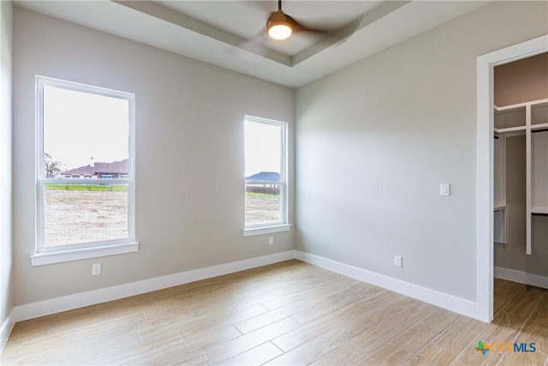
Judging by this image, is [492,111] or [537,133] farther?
[537,133]

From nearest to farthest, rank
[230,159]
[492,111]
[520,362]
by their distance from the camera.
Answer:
[520,362] < [492,111] < [230,159]

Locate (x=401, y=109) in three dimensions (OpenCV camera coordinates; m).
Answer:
(1.48, -0.86, 3.12)

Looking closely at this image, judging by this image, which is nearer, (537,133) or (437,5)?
(437,5)

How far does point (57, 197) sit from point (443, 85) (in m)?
4.08

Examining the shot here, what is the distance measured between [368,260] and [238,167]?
7.13 ft

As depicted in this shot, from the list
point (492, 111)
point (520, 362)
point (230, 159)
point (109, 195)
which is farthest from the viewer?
point (230, 159)

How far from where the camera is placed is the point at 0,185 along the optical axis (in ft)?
6.79

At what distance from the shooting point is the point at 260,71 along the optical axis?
3.87 metres

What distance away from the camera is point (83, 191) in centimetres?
284

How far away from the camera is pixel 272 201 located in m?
4.44

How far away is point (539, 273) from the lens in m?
3.24

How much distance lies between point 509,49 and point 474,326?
95.5 inches

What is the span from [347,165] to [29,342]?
3.69 meters

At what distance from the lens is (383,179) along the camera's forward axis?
10.9 feet

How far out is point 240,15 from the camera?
2.82 metres

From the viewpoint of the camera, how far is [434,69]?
282 centimetres

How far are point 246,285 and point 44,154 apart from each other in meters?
2.56

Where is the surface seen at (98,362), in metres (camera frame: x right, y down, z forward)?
(-1.24, 1.27, 1.91)

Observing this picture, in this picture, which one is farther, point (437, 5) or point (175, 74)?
point (175, 74)

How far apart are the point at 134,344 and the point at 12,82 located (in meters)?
2.51

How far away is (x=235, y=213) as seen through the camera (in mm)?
3900

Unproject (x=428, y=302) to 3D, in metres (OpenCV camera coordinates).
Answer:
(1.63, 1.26, 2.84)
